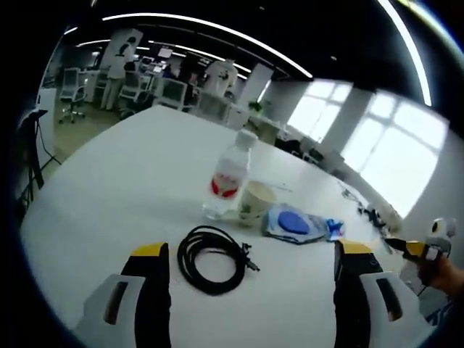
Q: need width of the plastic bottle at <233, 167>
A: Approximately 5.1 centimeters
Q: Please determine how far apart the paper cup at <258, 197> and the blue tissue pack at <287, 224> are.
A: Approximately 14.3 centimeters
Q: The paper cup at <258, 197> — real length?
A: Approximately 9.7 centimeters
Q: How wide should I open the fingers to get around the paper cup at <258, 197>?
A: Approximately 5.6 centimeters
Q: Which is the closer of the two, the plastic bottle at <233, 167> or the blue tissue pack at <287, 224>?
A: The plastic bottle
